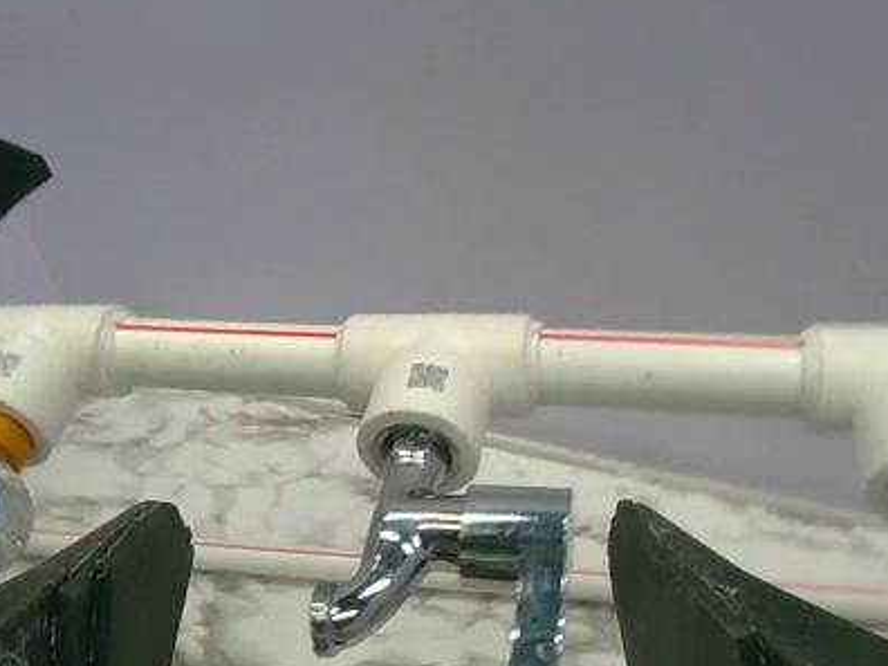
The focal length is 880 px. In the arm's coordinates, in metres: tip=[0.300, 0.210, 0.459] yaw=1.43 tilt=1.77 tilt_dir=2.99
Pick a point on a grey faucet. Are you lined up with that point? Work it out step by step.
Grey faucet: pixel (503, 532)
Spot straight below the gripper: below the image
Gap right in the image ≈ 0.018 m
Gap up in the image ≈ 0.052 m
Image right, in the arm's axes = (cos(yaw), sin(yaw)) = (cos(1.43), sin(1.43)) = (0.140, 0.990)
Image up, in the arm's axes = (-sin(yaw), cos(yaw)) = (-0.990, 0.140)
Move = gap right × image right + gap up × image up = 0.018 × (0.140, 0.990) + 0.052 × (-0.990, 0.140) = (-0.049, 0.025) m
Goal = tip + move = (0.300, 0.210) + (-0.049, 0.025) = (0.251, 0.235) m
Length of the move = √((-0.049)² + 0.025²) = 0.055 m
Lined up (within 0.02 m)? 0.055 ≥ 0.02, so no
